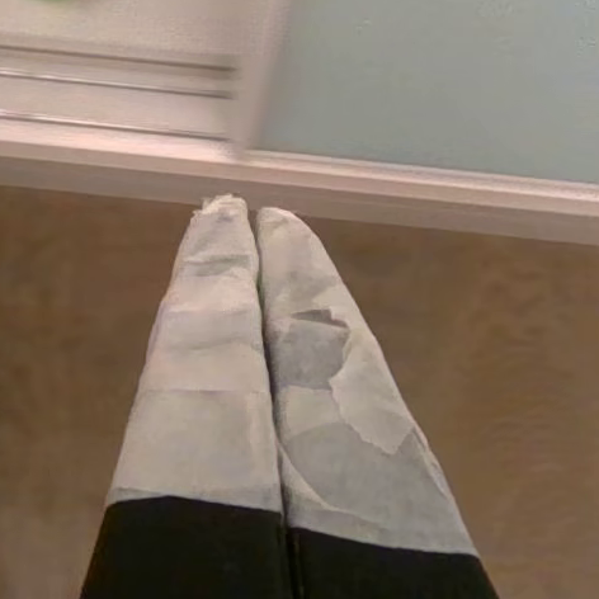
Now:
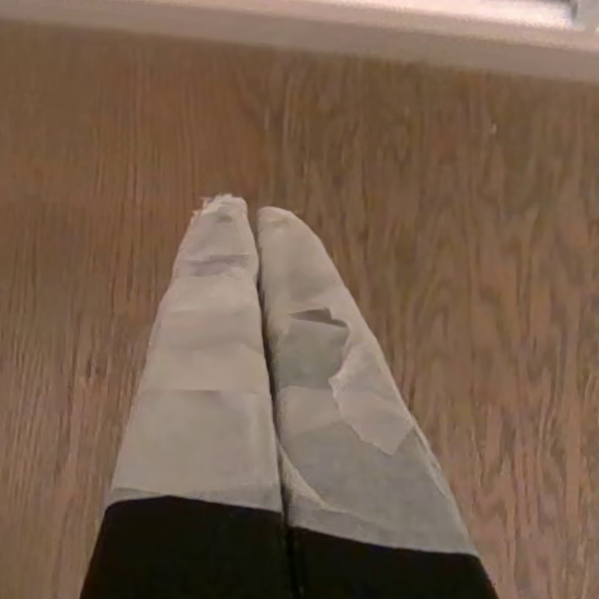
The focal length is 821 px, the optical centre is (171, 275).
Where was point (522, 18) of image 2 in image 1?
[189, 155]
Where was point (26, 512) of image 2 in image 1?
out of view
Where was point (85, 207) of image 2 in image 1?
out of view
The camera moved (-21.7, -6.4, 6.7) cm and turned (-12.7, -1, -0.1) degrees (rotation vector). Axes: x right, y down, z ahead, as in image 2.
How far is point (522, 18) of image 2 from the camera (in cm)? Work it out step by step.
Match in image 1: (189, 155)
Lens distortion: small
Without the rotation = (189, 155) rotated by (12.7, 1, 0.1) degrees = (205, -40)
Disparity in x = 205 - 522 = -317 px
Pixels from centre = 205 - 171 = 34 px
Depth = (focal length * move right - pixels from centre * move ahead) / disparity = (821 * (-21.7) - 34 * 6.7) / (-317) = (-17815.7 - 227.8) / (-317) = -18043.5 / (-317) = 56.9 cm
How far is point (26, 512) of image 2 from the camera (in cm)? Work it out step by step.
Match in image 1: out of view, so can't triangulate
Estimated depth: about 58.4 cm
